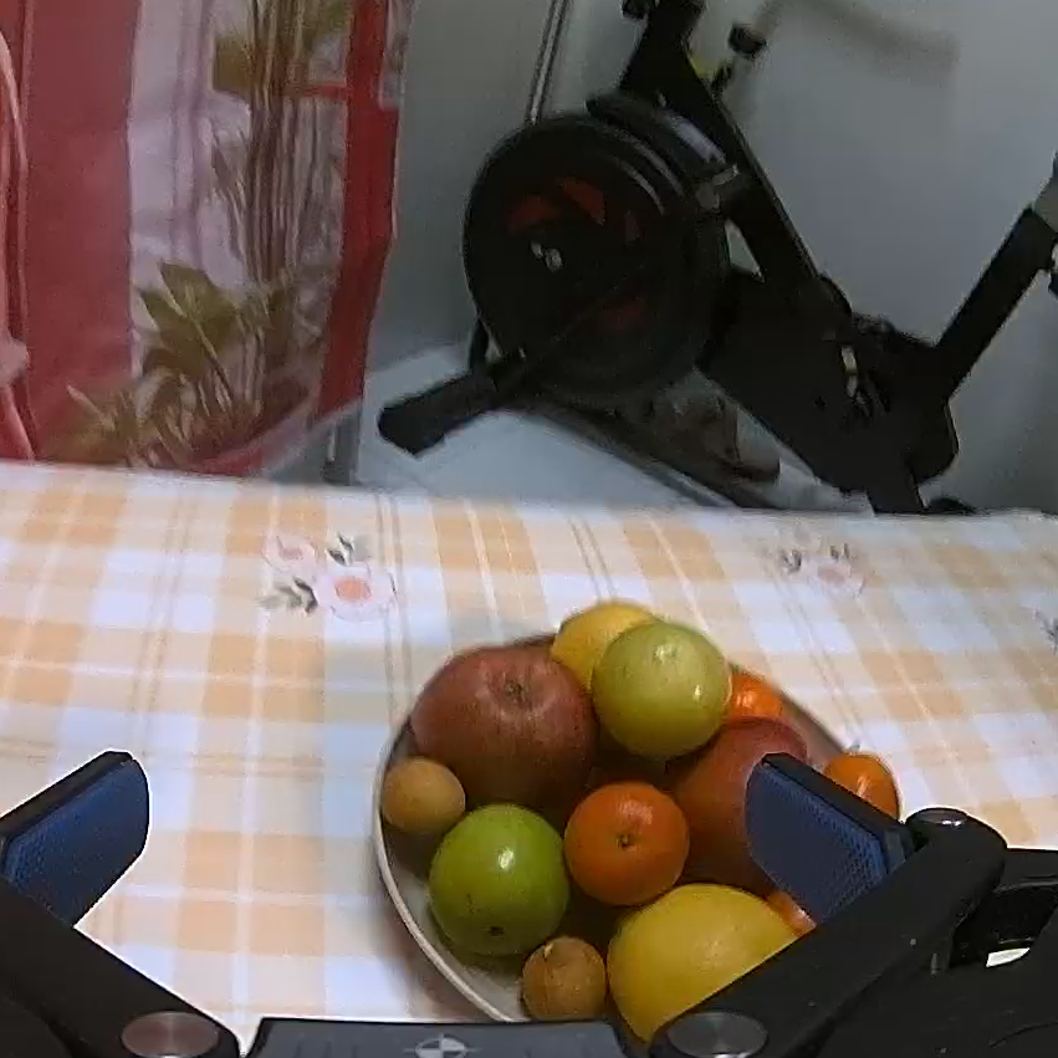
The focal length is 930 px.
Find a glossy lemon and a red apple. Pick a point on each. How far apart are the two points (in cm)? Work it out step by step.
Glossy lemon: pixel (695, 951), depth ≈ 24.1 cm
Red apple: pixel (505, 724), depth ≈ 30.1 cm
Gap across the image ≈ 7.7 cm
Depth gap = 30.1 − 24.1 = 6.0 cm
Distance = √(gap across the image² + depth gap²) = √(7.7² + 6.0²) = 9.8 cm
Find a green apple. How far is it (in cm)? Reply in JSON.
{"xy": [499, 879], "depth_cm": 26.7}
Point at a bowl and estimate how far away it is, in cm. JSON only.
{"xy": [405, 889], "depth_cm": 28.5}
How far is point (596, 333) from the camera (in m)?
1.410
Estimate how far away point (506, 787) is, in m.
0.298
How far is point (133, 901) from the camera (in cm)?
28.5
